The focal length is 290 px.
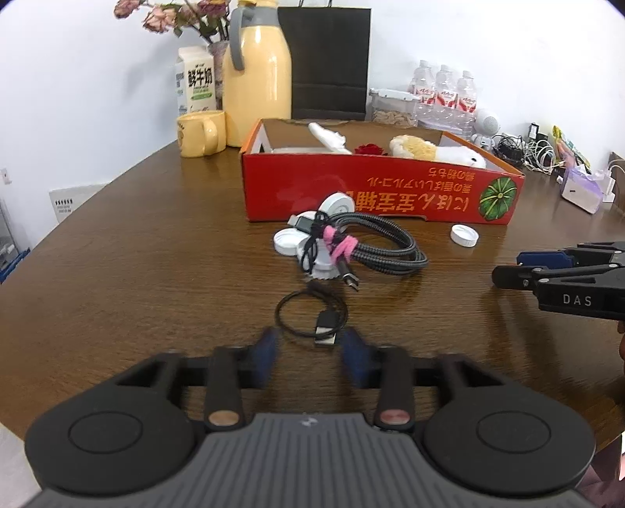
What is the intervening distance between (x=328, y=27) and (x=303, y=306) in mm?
627

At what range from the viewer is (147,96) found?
673mm

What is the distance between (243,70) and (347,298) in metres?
0.46

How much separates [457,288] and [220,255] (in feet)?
0.66

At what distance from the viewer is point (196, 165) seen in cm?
44.6

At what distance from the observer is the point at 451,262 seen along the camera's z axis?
244 millimetres

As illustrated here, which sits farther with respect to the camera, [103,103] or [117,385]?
[103,103]

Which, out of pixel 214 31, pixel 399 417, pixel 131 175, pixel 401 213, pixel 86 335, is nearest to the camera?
pixel 399 417

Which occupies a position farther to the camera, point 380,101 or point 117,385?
point 380,101

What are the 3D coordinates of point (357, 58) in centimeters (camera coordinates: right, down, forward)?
(10.4, -45.1, 52.8)

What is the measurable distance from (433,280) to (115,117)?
996 millimetres

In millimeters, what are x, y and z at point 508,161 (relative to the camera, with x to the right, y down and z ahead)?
(546, -274, 637)

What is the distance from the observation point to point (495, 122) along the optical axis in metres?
0.62

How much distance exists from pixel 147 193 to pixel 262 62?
0.31 meters

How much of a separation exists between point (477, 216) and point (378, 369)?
0.29 m

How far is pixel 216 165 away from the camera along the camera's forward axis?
44.4cm

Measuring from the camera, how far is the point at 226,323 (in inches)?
7.20

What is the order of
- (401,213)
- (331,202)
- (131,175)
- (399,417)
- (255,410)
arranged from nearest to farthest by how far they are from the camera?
(399,417), (255,410), (331,202), (401,213), (131,175)

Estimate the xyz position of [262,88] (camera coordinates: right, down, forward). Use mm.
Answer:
(-88, -316, 464)

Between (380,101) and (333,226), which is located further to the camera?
(380,101)

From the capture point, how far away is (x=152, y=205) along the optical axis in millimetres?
324

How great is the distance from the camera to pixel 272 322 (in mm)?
185

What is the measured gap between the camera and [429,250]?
0.26 m
